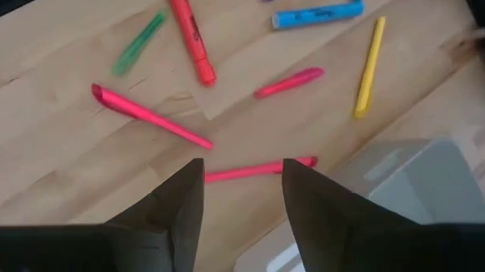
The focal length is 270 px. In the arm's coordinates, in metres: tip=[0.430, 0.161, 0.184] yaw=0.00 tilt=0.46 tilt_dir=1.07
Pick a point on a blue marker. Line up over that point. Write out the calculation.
Blue marker: pixel (295, 18)
Spot straight below the gripper: (189, 149)
Error right in the image ≈ 0.118 m
Error up in the image ≈ 0.148 m
Image right, in the arm's axes = (cos(yaw), sin(yaw)) = (cos(0.00), sin(0.00)) = (1.000, 0.000)
Image up, in the arm's axes = (-sin(yaw), cos(yaw)) = (0.000, 1.000)
Move = error right × image right + error up × image up = 0.118 × (1.000, 0.000) + 0.148 × (0.000, 1.000) = (0.118, 0.148) m
New position = tip + move = (0.430, 0.161) + (0.118, 0.148) = (0.548, 0.309) m
Length of the move = √(0.118² + 0.148²) = 0.189 m
Already lined up (within 0.02 m)? 0.189 ≥ 0.02, so no
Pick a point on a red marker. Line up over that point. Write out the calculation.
Red marker: pixel (310, 73)
Spot straight below the gripper: (189, 149)
Error right in the image ≈ 0.143 m
Error up in the image ≈ 0.089 m
Image right, in the arm's axes = (cos(yaw), sin(yaw)) = (cos(0.00), sin(0.00)) = (1.000, 0.000)
Image up, in the arm's axes = (-sin(yaw), cos(yaw)) = (0.000, 1.000)
Move = error right × image right + error up × image up = 0.143 × (1.000, 0.000) + 0.089 × (0.000, 1.000) = (0.143, 0.089) m
New position = tip + move = (0.430, 0.161) + (0.143, 0.089) = (0.573, 0.250) m
Length of the move = √(0.143² + 0.089²) = 0.168 m
Already lined up (within 0.02 m)? 0.168 ≥ 0.02, so no
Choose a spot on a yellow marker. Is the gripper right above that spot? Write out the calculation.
Yellow marker: pixel (364, 96)
Spot straight below the gripper: (189, 149)
Error right in the image ≈ 0.219 m
Error up in the image ≈ 0.064 m
Image right, in the arm's axes = (cos(yaw), sin(yaw)) = (cos(0.00), sin(0.00)) = (1.000, 0.000)
Image up, in the arm's axes = (-sin(yaw), cos(yaw)) = (0.000, 1.000)
Move = error right × image right + error up × image up = 0.219 × (1.000, 0.000) + 0.064 × (0.000, 1.000) = (0.219, 0.064) m
New position = tip + move = (0.430, 0.161) + (0.219, 0.064) = (0.649, 0.225) m
Length of the move = √(0.219² + 0.064²) = 0.228 m
Lined up (within 0.02 m)? 0.228 ≥ 0.02, so no
